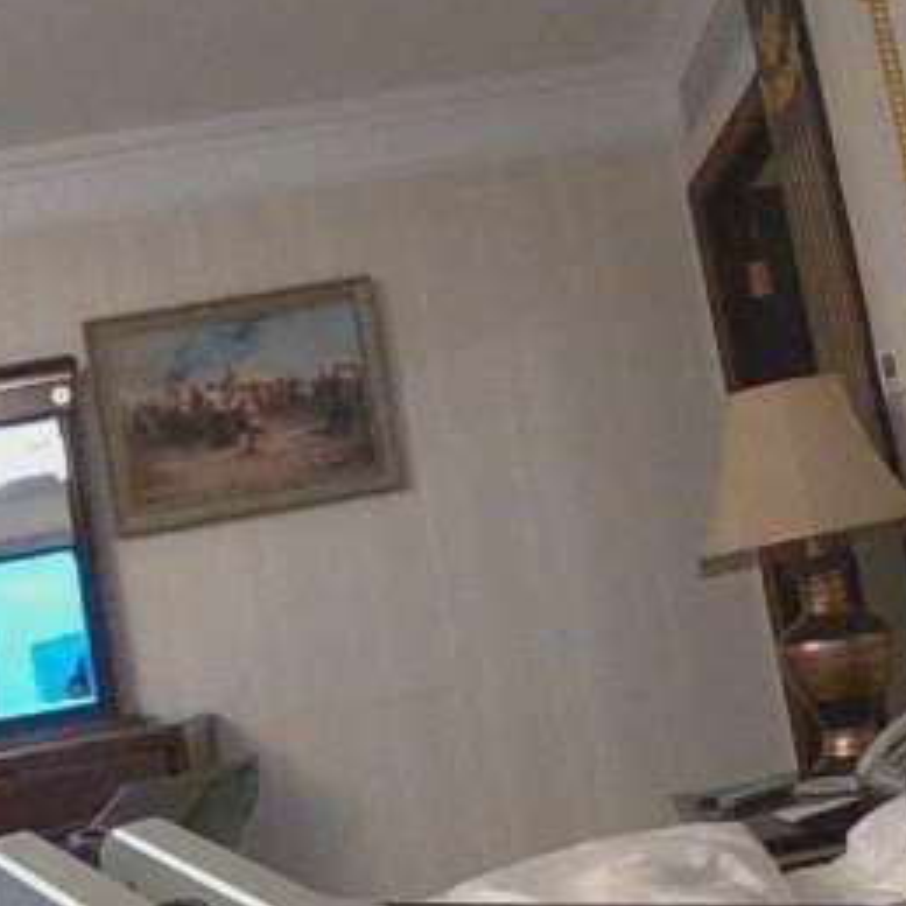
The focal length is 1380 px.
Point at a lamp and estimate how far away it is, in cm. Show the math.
Location: (806, 477)
Edge pixels: (791, 688), (835, 377)
Size in pixels = sqrt((835 - 791)**2 + (688 - 377)**2) = 314 px
Actual size ~ 58.0 cm
Depth = focal length * actual size / size in pixels = 1380 * 58.0 / 314 = 254.9 cm
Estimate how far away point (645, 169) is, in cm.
391.4
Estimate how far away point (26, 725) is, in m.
3.536
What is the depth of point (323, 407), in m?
3.749
